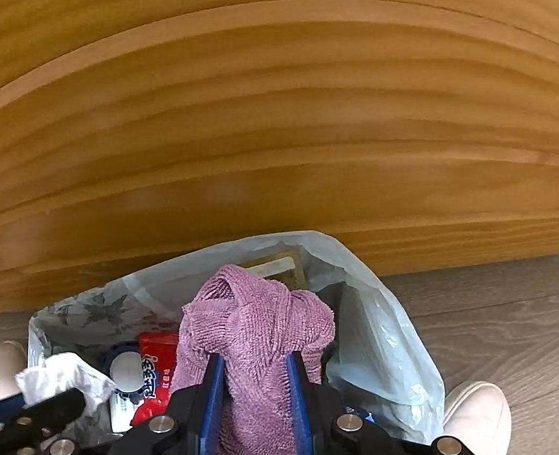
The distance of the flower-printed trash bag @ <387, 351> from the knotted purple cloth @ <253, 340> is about 10.0 centimeters.
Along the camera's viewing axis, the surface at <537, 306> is 36.5 centimeters out.
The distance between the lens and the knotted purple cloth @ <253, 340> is 11.2 centimeters.
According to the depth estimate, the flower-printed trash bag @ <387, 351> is 17.4 centimeters from the camera.
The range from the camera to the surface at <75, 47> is 9.0 centimeters.
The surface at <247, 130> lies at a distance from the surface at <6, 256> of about 22.6 centimeters.
